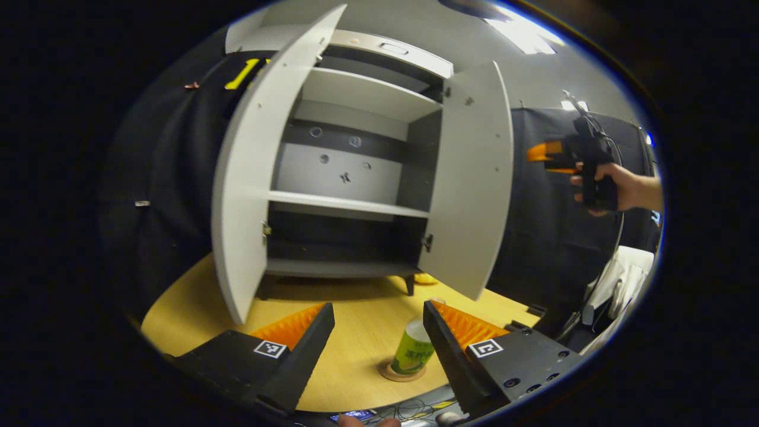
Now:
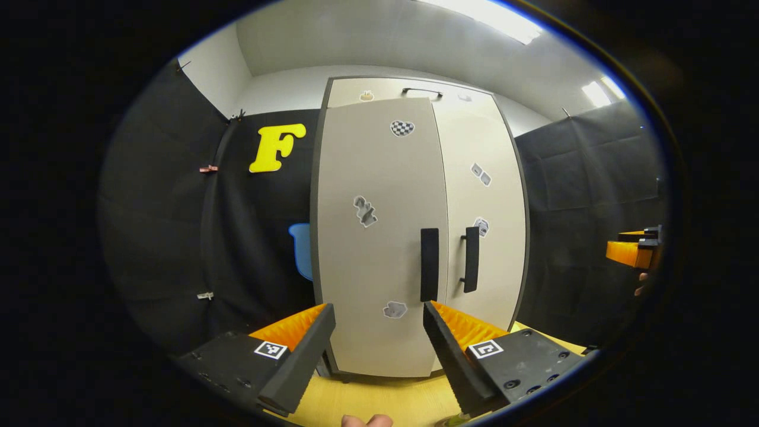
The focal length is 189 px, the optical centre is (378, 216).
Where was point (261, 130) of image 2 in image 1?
[249, 61]
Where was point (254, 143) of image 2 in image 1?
[238, 69]
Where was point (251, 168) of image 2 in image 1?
[227, 86]
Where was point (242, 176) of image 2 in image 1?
[215, 93]
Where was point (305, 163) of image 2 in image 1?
hidden
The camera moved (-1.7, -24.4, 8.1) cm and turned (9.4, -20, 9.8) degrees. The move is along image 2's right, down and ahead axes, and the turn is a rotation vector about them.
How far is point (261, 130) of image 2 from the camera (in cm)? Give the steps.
In image 1: (249, 61)
Lens distortion: too large to triangulate
Estimated depth ≈ 82.5 cm
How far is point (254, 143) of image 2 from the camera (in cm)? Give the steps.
In image 1: (238, 69)
Lens distortion: too large to triangulate
Estimated depth ≈ 80.3 cm
